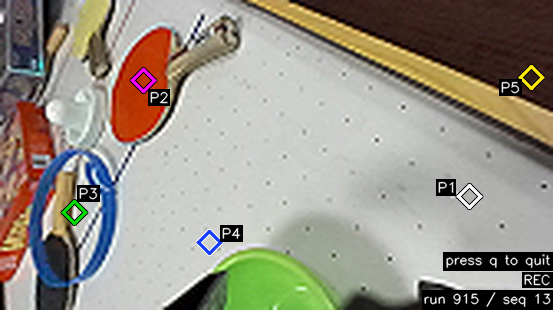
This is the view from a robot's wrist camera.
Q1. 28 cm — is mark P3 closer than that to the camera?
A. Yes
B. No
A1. B. No

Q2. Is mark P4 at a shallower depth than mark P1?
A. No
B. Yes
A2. A. No

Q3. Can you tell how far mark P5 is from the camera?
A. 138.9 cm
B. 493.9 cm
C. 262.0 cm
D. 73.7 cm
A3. D. 73.7 cm

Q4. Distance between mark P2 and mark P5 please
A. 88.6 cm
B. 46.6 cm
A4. A. 88.6 cm

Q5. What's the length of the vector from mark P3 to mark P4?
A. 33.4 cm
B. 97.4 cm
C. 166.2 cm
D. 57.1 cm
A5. A. 33.4 cm

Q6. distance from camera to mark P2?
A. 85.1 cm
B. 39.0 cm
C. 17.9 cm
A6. B. 39.0 cm

